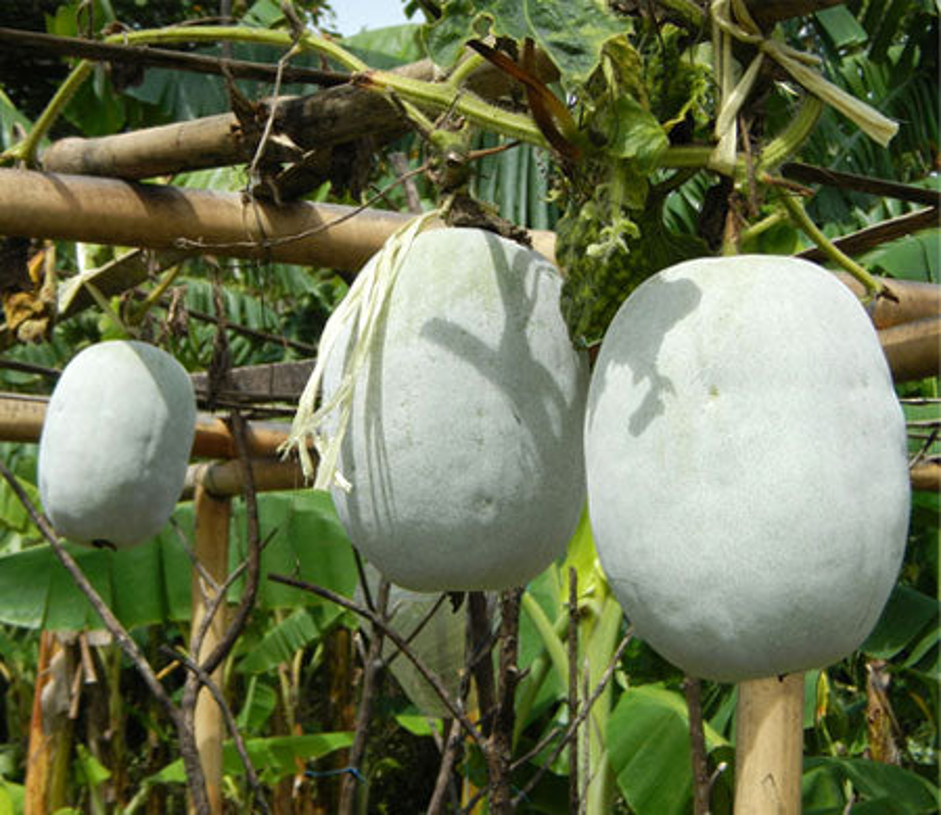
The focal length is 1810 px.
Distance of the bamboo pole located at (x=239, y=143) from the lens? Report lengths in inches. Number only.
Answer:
78.3
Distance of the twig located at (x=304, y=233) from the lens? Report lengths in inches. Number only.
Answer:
73.6
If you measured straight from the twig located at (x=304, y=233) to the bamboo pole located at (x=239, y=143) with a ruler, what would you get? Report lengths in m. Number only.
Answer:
0.181
